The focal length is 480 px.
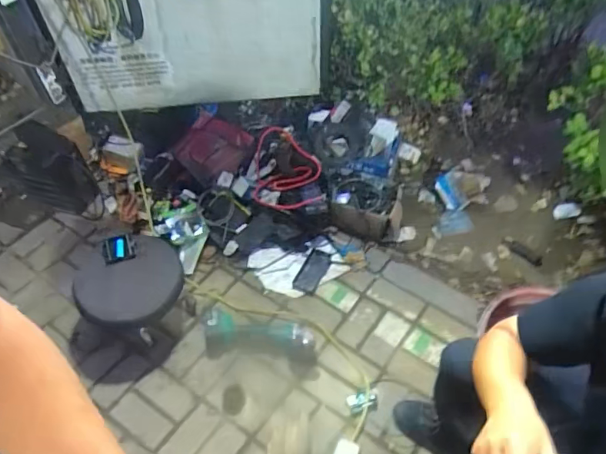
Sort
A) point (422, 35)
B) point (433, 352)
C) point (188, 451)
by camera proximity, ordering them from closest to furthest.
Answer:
1. point (188, 451)
2. point (433, 352)
3. point (422, 35)

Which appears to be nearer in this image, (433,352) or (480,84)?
(433,352)

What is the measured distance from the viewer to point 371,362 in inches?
55.71

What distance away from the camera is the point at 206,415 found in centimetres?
132.0

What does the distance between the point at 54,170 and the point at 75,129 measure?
0.752ft

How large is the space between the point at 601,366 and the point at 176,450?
104.2 centimetres

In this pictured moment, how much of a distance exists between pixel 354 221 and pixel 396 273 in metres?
0.232

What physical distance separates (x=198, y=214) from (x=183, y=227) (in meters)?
0.093

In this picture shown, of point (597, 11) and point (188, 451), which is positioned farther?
point (597, 11)

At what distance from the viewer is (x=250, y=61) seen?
62.86 inches

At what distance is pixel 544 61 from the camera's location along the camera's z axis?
7.297 feet

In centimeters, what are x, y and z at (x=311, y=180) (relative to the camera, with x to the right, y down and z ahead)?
(3.2, -16.0, 173.4)

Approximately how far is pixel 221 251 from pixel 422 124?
1.032 m

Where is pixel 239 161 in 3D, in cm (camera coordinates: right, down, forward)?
(-23.9, -24.1, 184.4)

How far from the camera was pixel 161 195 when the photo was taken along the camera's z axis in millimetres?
1872

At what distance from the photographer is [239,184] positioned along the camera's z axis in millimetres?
1741

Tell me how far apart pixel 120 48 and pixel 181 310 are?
83.1 cm

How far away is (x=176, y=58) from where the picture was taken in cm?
157.6

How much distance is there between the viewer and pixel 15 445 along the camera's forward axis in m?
0.343

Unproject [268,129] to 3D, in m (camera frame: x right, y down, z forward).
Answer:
(-0.134, -0.368, 1.885)

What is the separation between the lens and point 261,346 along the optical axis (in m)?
1.456

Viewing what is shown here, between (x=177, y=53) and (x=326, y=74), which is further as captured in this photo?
(x=326, y=74)

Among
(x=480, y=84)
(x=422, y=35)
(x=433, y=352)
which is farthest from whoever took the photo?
(x=480, y=84)
